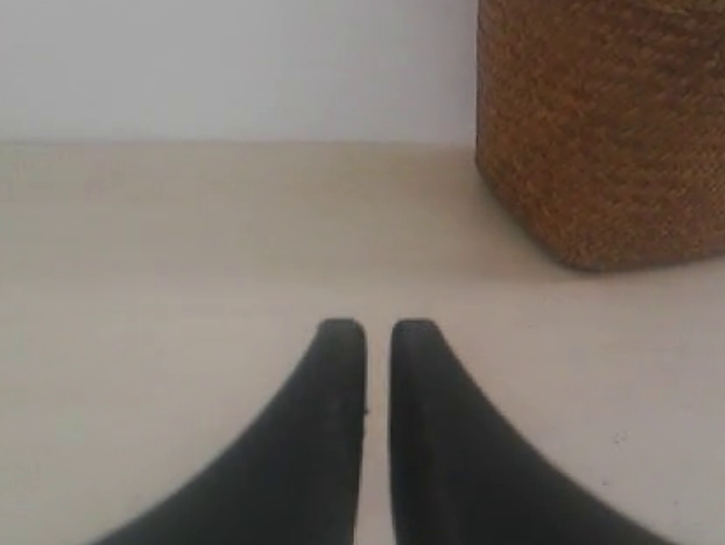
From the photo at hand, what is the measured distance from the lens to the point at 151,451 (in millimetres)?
398

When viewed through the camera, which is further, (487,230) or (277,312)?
(487,230)

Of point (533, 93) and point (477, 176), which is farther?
point (477, 176)

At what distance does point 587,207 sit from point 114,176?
339mm

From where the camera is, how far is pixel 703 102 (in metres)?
0.465

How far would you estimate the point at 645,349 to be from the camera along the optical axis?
0.474 metres

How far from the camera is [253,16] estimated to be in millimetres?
637

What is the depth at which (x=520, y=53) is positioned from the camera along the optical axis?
497 mm

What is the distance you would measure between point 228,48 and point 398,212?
189 mm

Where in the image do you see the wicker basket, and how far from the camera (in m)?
[662,55], 0.447 m

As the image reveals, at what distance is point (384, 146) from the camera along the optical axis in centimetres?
69.5

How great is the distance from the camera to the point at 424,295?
51.0cm

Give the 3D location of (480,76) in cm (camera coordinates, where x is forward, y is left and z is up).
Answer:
(56.4, -7.9, 13.1)

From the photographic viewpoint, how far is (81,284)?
50.9 cm

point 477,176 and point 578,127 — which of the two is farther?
point 477,176

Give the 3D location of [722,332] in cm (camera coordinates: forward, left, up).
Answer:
(49.0, -20.3, -3.3)

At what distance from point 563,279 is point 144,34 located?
14.08 inches

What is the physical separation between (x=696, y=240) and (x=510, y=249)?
0.114m
